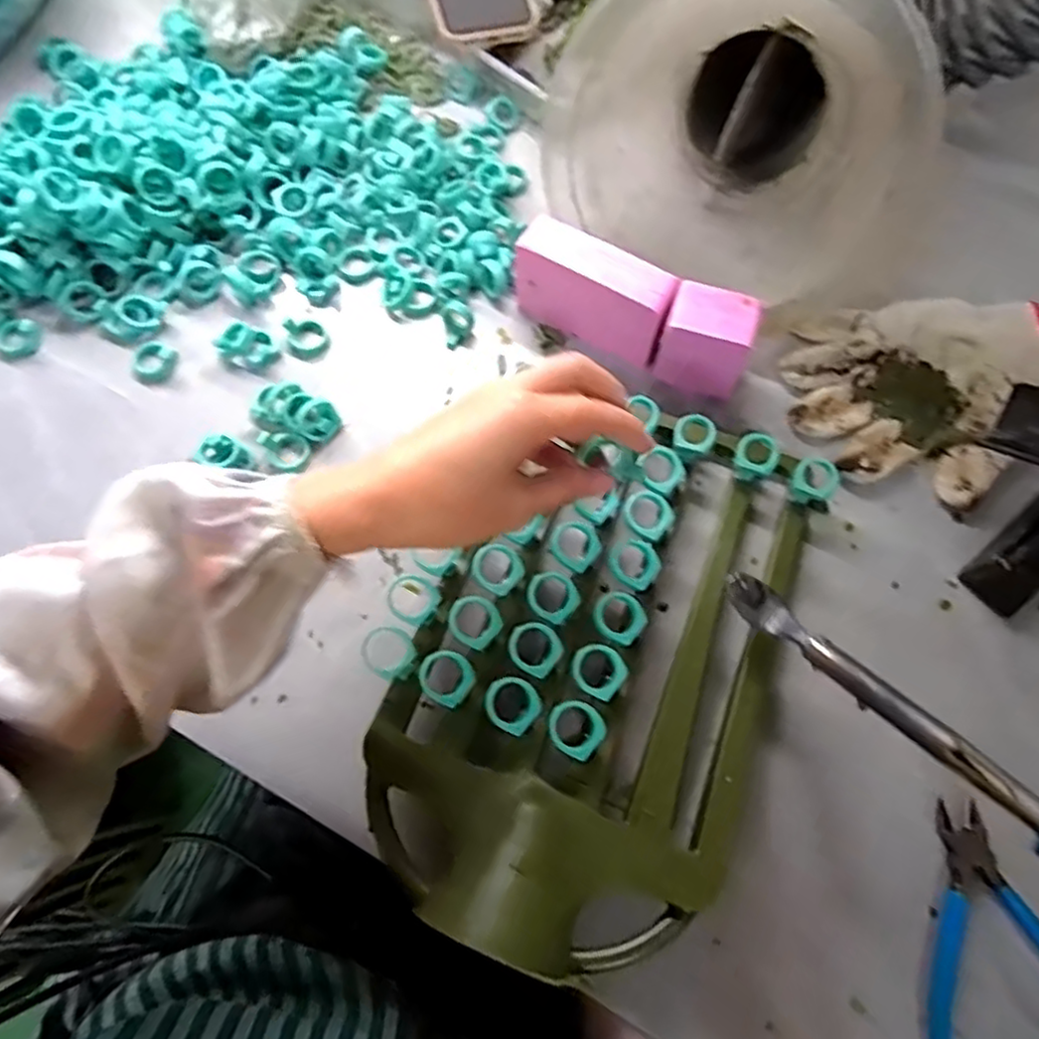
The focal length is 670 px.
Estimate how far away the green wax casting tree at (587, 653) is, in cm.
38.8
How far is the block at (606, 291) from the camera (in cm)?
46.4
